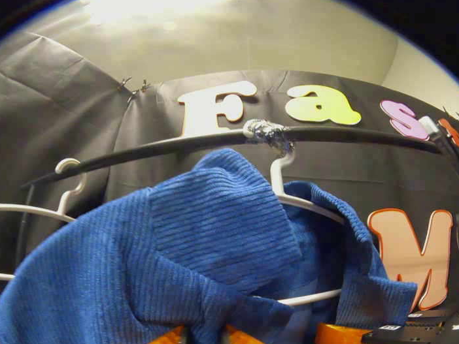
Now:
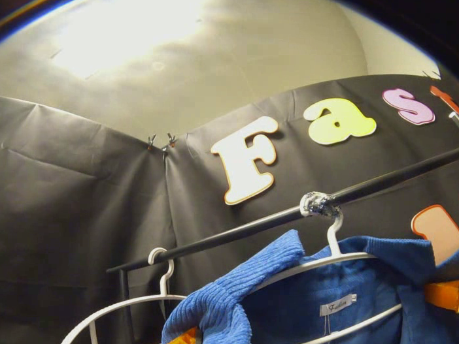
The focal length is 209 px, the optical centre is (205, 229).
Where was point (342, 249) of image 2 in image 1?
[286, 191]
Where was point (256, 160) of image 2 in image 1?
[219, 115]
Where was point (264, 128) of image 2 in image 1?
[241, 90]
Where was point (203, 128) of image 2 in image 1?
[180, 80]
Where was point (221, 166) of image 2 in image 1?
[182, 114]
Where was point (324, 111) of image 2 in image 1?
[311, 93]
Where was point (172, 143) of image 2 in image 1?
[143, 89]
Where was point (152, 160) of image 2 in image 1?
[116, 98]
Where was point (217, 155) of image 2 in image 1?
[182, 104]
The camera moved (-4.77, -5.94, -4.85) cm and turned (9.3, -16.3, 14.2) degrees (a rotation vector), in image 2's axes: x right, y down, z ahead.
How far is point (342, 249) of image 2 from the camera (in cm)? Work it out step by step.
Match in image 1: (286, 191)
Lens distortion: too large to triangulate
Depth by eye ≈ 19.1 cm
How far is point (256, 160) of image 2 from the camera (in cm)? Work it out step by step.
Match in image 1: (219, 115)
Lens distortion: too large to triangulate
Depth by eye ≈ 59.2 cm
